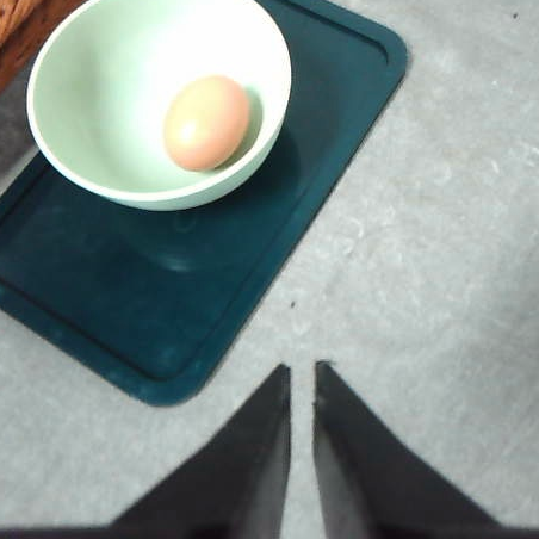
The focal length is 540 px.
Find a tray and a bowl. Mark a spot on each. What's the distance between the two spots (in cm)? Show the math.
Tray: at (146, 295), depth ≈ 30.0 cm
Bowl: at (112, 67), depth ≈ 31.3 cm
Difference in the image plane ≈ 13.3 cm
Depth difference = 31.3 − 30.0 = 1.3 cm
Total distance = √(difference in the image plane² + depth difference²) = √(13.3² + 1.3²) = 13.4 cm
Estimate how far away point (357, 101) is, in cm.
33.4
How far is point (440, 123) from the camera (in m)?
0.33
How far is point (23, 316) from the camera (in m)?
0.29
